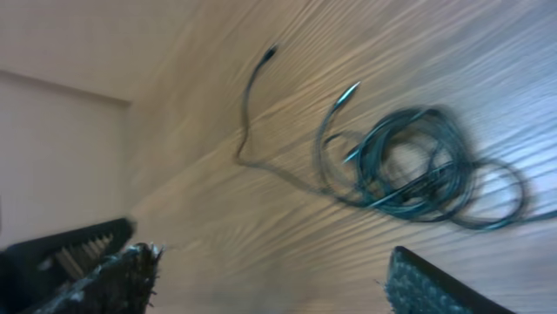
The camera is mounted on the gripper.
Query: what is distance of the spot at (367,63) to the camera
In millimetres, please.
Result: ~335 millimetres
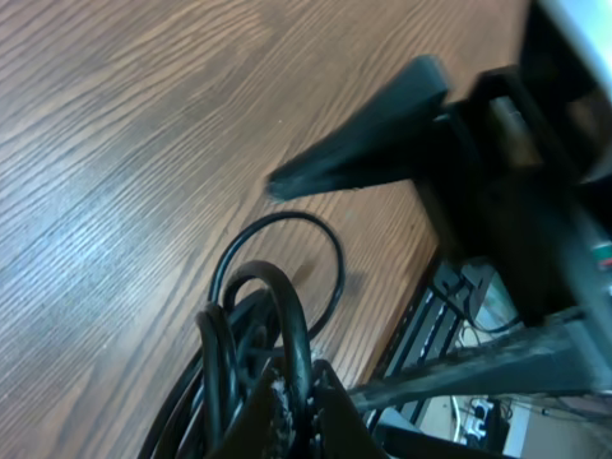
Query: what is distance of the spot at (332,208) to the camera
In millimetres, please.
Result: ~426 millimetres
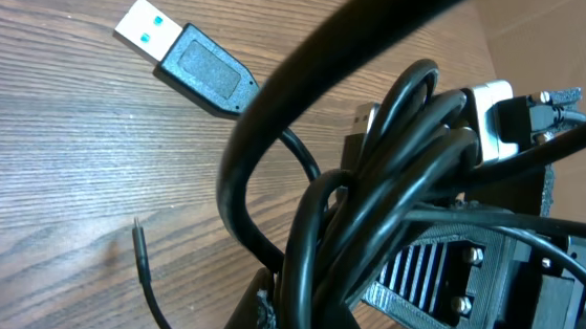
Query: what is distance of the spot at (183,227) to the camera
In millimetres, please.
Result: ~286 millimetres
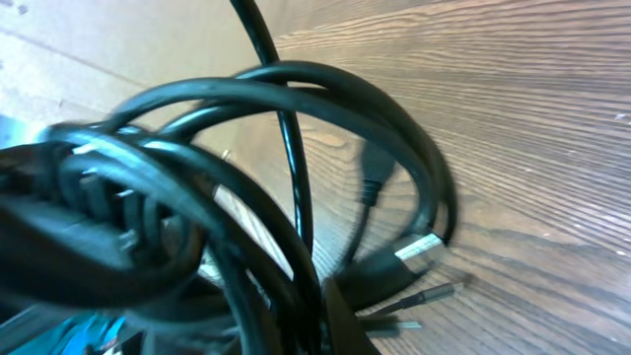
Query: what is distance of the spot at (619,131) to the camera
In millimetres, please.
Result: ~170 millimetres
